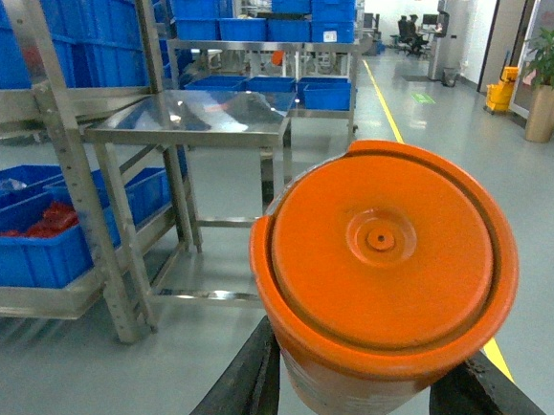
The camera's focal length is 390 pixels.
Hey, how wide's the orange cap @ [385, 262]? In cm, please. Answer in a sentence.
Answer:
The true width of the orange cap @ [385, 262] is 4.1cm.
